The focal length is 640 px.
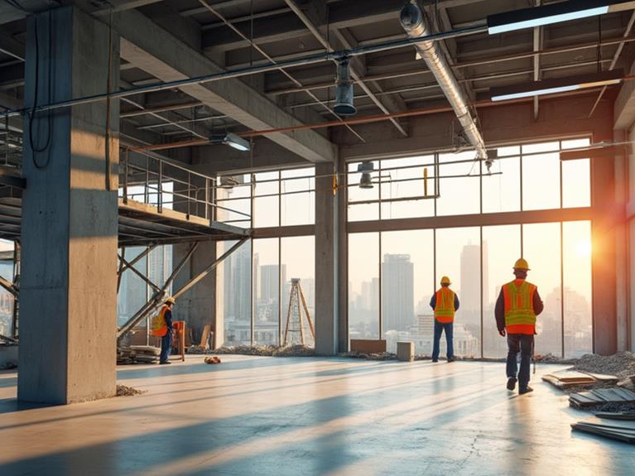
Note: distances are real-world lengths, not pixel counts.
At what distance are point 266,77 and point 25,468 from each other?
12.6 metres

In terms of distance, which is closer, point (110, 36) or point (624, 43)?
point (110, 36)

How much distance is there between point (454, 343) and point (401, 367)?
3.38 meters

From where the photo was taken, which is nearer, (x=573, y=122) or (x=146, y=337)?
(x=573, y=122)

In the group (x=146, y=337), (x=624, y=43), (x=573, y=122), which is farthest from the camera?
(x=146, y=337)

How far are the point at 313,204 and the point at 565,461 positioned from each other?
15793 millimetres

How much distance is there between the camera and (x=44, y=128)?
10356 millimetres

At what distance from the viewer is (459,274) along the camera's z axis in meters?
19.2

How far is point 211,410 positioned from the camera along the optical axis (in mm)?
9034

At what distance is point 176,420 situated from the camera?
8.15 meters

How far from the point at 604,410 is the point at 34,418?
7.55 metres

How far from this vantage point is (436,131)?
1937 cm

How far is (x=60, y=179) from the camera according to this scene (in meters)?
10.0

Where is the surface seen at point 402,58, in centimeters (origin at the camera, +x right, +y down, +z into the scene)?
(203, -427, 1520)

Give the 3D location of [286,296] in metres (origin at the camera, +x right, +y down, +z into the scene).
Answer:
(-1.05, 2.03, 22.20)

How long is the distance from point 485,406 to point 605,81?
5.82 m

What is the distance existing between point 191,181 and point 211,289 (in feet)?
12.8

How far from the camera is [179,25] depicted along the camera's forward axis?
42.8ft

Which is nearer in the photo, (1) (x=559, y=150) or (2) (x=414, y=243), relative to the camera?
(1) (x=559, y=150)

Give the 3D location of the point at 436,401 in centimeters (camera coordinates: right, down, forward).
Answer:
(180, 248, 965)

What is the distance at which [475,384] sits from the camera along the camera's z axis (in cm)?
1188

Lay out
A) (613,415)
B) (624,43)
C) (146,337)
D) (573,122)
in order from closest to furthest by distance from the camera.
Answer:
(613,415), (624,43), (573,122), (146,337)

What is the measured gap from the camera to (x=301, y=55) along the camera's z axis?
14.9m
